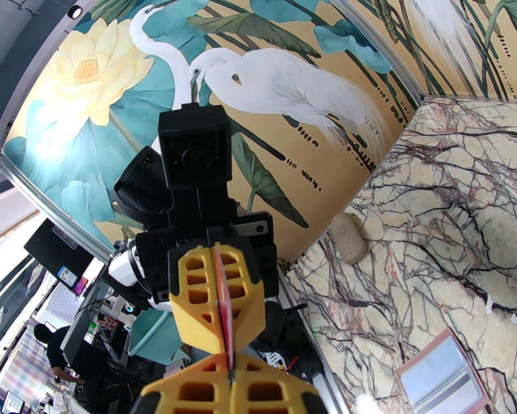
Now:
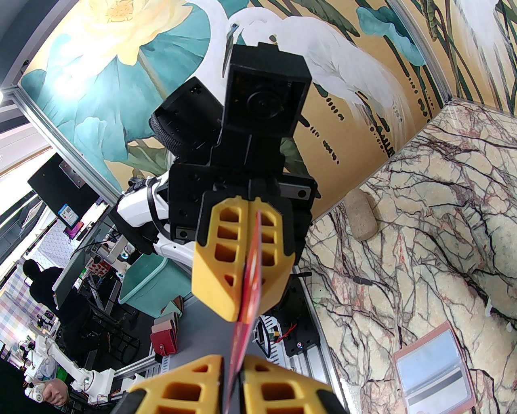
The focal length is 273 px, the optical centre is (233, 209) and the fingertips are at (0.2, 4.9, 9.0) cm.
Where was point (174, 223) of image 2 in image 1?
[153, 287]
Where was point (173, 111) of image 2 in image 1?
[130, 184]
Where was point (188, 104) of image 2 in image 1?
[145, 174]
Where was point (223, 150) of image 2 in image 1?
[178, 209]
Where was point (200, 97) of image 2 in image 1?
[153, 165]
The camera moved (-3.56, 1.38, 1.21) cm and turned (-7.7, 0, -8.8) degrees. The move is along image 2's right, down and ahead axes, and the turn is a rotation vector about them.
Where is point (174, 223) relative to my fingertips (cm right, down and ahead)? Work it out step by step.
Match in image 1: (153, 287)
Lens distortion: too large to triangulate
Estimated depth ≈ 19.6 cm
Right of the camera = (x - centre x) · depth / focal length = (174 - 233) · 19.6 / 273 = -4.2 cm
Down from the camera = (y - centre y) · depth / focal length = (223 - 209) · 19.6 / 273 = 1.0 cm
From the fingertips = (right, down, depth) - fingertips = (-4.2, 1.0, 19.6) - (0.2, 4.9, 9.0) = (-4.4, -3.9, 10.6) cm
Between the fingers? no
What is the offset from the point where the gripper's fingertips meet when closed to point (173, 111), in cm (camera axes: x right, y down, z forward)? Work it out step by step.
Match in image 1: (130, 184)
Lens distortion: small
Corrected for the turn = (130, 184) rotated by (7.7, 0, 8.8) degrees = (135, 130)
Parallax in x = 135 - 173 = -38 px
Pixels from centre = 135 - 233 = -98 px
Depth = (focal length · move right - pixels from centre · move ahead) / parallax = (273 · (-3.56) - (-98) · 1.21) / (-38) = (-971.88 - (-118.58)) / (-38) = -853.3 / (-38) = 22.5 cm
Right of the camera ≈ -5.3 cm
Down from the camera ≈ -8.6 cm
From the fingertips = (right, down, depth) - fingertips = (-5.3, -8.6, 22.5) - (0.2, 4.9, 9.0) = (-5.5, -13.5, 13.5) cm
Between the fingers? no
